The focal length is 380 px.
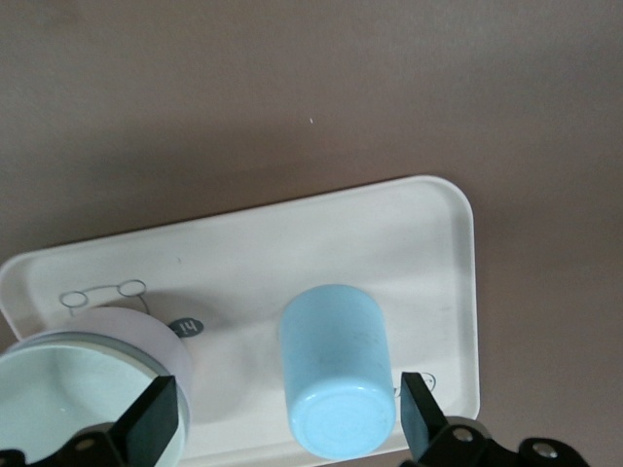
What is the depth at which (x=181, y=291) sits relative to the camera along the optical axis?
25.3 cm

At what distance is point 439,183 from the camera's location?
0.23m

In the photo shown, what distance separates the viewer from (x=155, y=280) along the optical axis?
24.9 cm

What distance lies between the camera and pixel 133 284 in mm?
249

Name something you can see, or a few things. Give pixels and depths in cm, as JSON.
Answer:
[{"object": "light blue matte tumbler", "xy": [335, 370], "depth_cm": 19.6}]

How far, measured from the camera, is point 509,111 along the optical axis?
220 millimetres

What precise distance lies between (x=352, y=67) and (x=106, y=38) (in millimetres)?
132

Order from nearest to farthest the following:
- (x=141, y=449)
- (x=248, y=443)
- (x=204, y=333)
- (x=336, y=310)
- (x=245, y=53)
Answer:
1. (x=141, y=449)
2. (x=245, y=53)
3. (x=336, y=310)
4. (x=204, y=333)
5. (x=248, y=443)

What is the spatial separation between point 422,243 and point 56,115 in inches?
9.10

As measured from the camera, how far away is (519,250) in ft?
0.83

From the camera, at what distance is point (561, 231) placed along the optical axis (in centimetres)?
25.0

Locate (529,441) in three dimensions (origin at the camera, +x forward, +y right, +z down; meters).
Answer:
(0.100, 0.057, 0.055)

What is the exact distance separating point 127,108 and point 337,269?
0.16 m

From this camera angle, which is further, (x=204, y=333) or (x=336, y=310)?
(x=204, y=333)

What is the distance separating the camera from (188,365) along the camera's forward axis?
0.25m

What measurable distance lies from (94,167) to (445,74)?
21.0cm

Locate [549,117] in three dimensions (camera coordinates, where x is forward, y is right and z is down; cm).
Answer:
(22.2, 14.0, -7.2)

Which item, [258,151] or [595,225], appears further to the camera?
[595,225]
